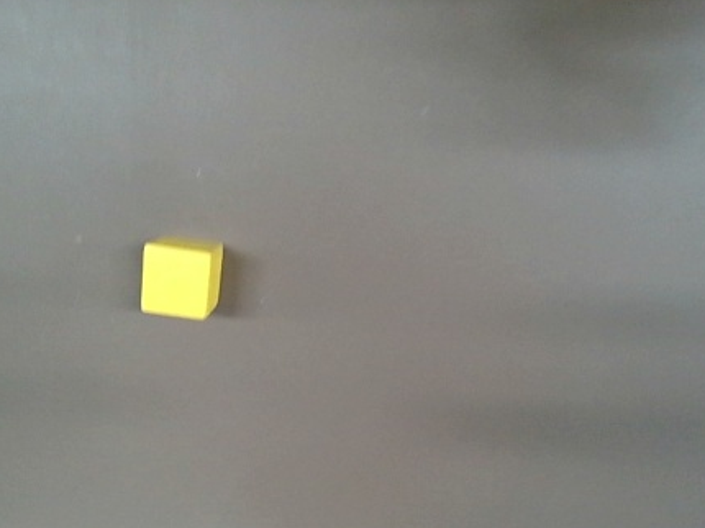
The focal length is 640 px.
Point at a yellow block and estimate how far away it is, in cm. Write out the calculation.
Pixel: (182, 266)
Endpoints: (143, 274), (218, 281)
Size in the image = √((218 - 143)² + (281 - 274)²) = 75 px
True size ≈ 5.4 cm
Depth = focal length · true size / size in the image = 640 · 5.4 / 75 = 46.1 cm
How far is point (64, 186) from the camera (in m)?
0.491
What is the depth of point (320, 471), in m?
0.553
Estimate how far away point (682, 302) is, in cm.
48.9
